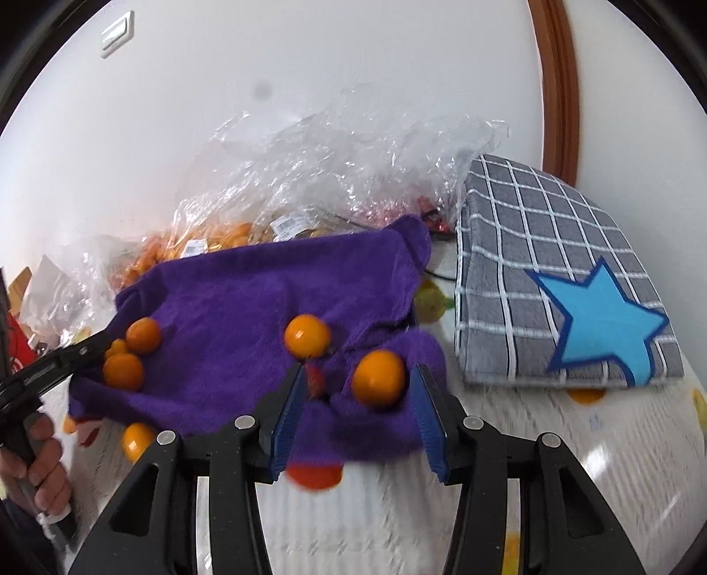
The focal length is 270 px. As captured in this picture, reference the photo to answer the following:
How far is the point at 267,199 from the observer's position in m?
0.357

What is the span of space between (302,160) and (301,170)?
0.016 m

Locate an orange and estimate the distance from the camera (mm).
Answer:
[379, 377], 153 mm

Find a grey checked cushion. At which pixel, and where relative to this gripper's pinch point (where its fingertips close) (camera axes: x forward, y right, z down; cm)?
[553,266], offset (8.8, 19.0, -7.1)

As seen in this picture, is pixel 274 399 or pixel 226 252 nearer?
pixel 274 399

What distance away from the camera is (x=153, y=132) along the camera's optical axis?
315 millimetres

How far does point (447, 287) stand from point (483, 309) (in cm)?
6.7

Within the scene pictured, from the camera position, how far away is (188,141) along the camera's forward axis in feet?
1.127

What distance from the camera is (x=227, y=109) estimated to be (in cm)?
32.6

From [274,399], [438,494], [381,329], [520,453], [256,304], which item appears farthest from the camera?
[256,304]

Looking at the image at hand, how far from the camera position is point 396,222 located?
28.7cm

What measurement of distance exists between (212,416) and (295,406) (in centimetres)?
8.0

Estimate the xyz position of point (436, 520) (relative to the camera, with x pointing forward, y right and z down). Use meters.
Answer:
(0.106, 0.042, 0.117)

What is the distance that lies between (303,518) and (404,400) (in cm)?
9.3

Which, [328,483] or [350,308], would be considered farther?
[350,308]

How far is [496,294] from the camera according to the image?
0.209m

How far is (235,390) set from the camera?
0.184 metres

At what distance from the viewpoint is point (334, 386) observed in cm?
17.5

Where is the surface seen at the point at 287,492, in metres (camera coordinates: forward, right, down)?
(0.128, -0.042, 0.113)
